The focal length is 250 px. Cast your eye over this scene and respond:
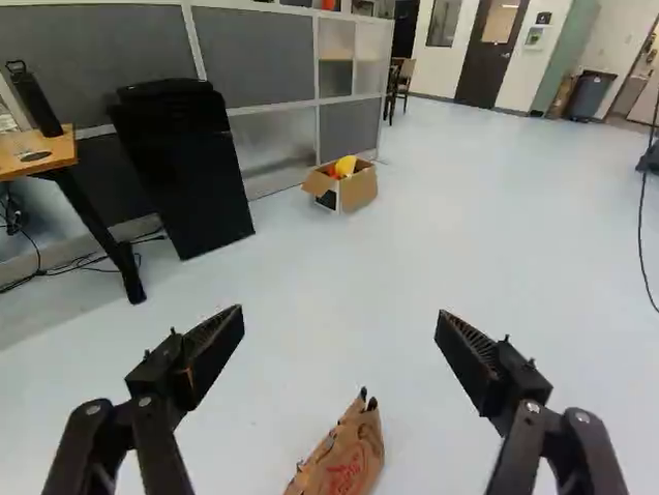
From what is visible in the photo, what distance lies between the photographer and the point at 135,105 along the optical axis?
101.2cm

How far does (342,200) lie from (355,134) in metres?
0.974

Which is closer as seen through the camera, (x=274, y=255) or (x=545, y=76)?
(x=274, y=255)

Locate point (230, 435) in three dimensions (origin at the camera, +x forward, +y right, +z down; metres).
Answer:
(0.798, -0.330, 0.622)

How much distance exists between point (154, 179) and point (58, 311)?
790mm

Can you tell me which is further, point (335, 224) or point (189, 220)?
point (335, 224)

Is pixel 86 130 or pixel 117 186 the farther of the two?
pixel 117 186

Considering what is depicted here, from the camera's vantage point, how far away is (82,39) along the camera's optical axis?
3.510 ft

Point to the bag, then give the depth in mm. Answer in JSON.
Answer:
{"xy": [352, 455], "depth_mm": 567}

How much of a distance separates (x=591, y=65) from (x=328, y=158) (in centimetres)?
662.8

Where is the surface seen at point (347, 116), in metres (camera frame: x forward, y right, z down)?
(2.237, 0.156, -1.164)

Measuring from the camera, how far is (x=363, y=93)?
2231 mm

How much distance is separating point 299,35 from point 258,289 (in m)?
1.633

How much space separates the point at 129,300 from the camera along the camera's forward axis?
1.207 meters

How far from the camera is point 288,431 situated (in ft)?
2.638

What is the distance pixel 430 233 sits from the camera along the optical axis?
1.712 m

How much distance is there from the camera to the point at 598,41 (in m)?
4.579

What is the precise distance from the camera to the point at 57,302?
4.007ft
